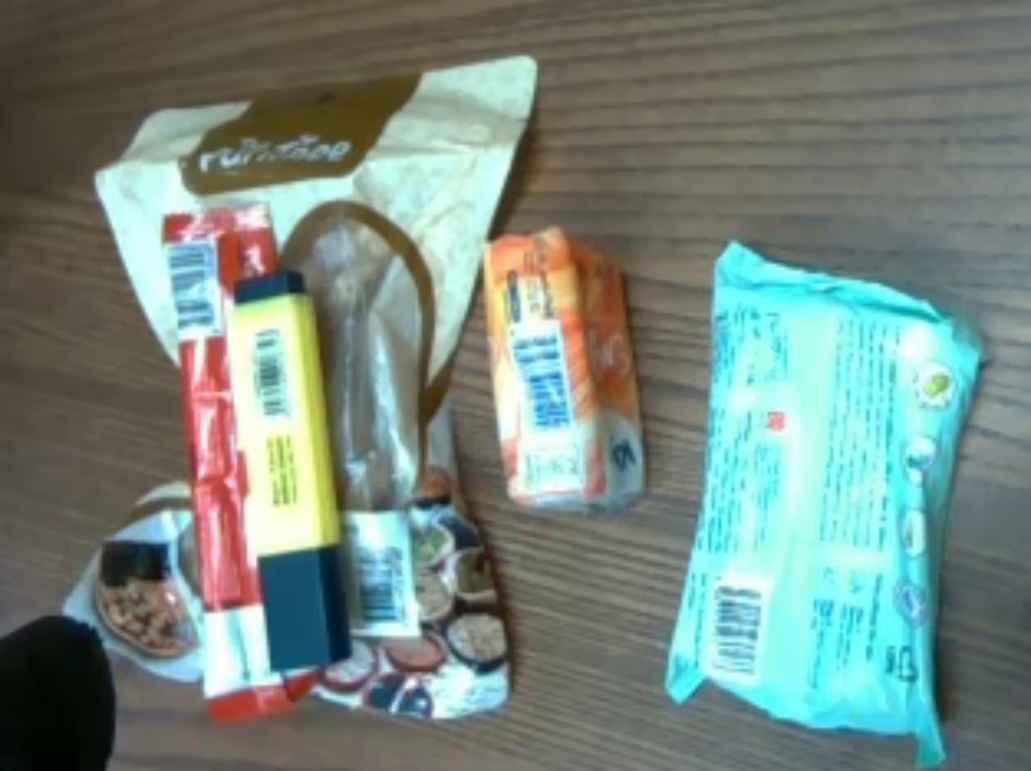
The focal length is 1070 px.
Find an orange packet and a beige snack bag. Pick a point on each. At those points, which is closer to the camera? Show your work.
Orange packet: pixel (551, 278), depth ≈ 29.4 cm
Beige snack bag: pixel (373, 156), depth ≈ 33.4 cm
Comparison: 29.4 < 33.4
Closer to the camera: orange packet
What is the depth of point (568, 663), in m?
0.330
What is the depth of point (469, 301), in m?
0.358
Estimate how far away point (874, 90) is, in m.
0.321
